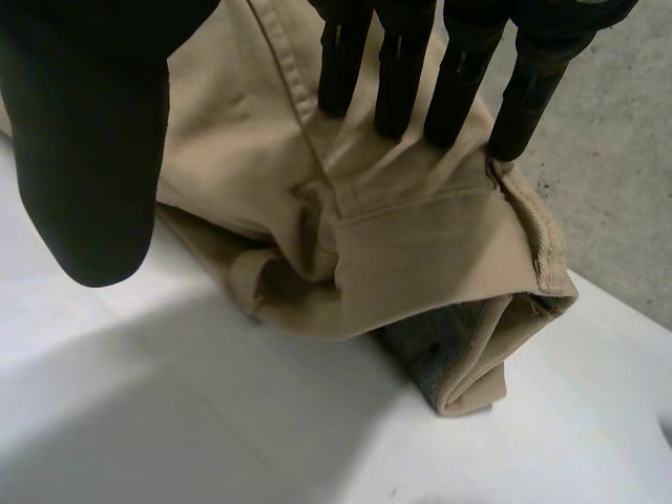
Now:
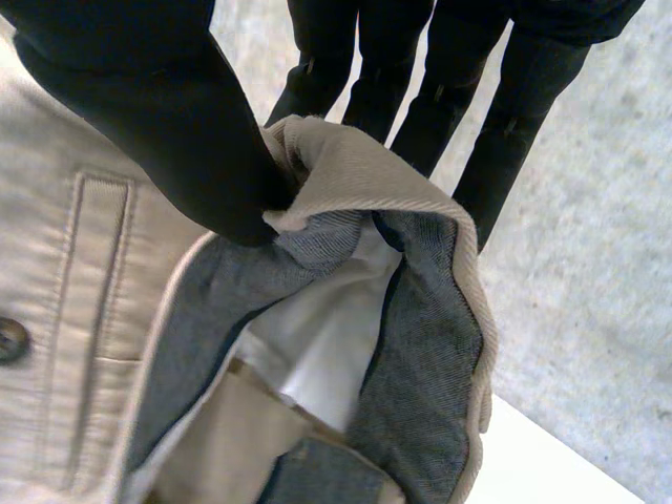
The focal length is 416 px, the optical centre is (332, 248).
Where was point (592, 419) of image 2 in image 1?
[641, 265]
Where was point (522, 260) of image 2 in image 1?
[587, 104]
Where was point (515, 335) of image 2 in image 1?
[568, 187]
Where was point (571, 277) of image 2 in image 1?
[642, 120]
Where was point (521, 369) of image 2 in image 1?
[571, 221]
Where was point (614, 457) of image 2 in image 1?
[657, 299]
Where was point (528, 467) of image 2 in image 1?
[596, 303]
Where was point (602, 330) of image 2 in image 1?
[665, 174]
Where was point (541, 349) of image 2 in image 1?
[596, 199]
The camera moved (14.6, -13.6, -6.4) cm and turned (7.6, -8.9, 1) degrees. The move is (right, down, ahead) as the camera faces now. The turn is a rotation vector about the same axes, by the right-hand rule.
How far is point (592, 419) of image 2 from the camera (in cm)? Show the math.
Match in image 1: (641, 265)
Lens distortion: small
With the camera's turn undone = (641, 265) rotated by (-7.6, 8.9, -1) degrees = (762, 321)
Disparity in x = 762 - 592 = 170 px
Pixels from centre = 762 - 332 = 430 px
Depth = (focal length * move right - pixels from centre * move ahead) / disparity = (416 * 14.6 - 430 * (-6.4)) / 170 = (6073.6 - (-2752)) / 170 = 8825.6 / 170 = 51.9 cm
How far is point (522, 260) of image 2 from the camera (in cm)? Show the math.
Match in image 1: (587, 104)
Lens distortion: small
With the camera's turn undone = (587, 104) rotated by (-7.6, 8.9, -1) degrees = (671, 145)
Disparity in x = 671 - 522 = 149 px
Pixels from centre = 671 - 332 = 339 px
Depth = (focal length * move right - pixels from centre * move ahead) / disparity = (416 * 14.6 - 339 * (-6.4)) / 149 = (6073.6 - (-2169.6)) / 149 = 8243.2 / 149 = 55.3 cm
